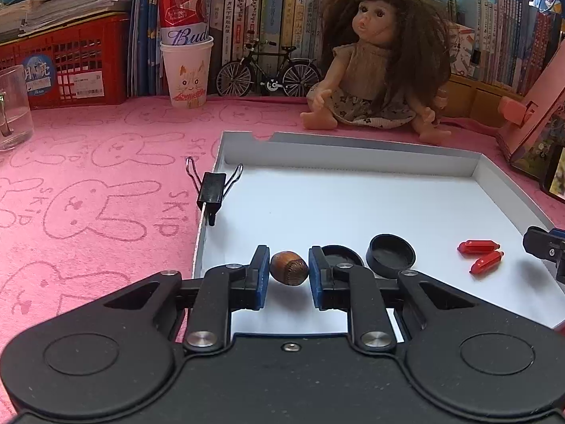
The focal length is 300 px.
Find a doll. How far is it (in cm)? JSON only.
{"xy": [387, 47], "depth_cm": 36.2}
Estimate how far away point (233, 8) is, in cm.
41.0
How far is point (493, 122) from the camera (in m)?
0.493
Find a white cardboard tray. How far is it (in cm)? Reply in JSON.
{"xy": [305, 191], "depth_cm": 25.6}
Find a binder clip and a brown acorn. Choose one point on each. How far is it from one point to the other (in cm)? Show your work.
Binder clip: at (212, 187), depth ≈ 18.6 cm
Brown acorn: at (287, 268), depth ≈ 14.2 cm
Offset across the image ≈ 6.2 cm
Depth offset = 18.6 - 14.2 = 4.4 cm
Total distance = √(offset across the image² + depth offset²) = √(6.2² + 4.4²) = 7.6 cm
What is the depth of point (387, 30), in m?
0.345
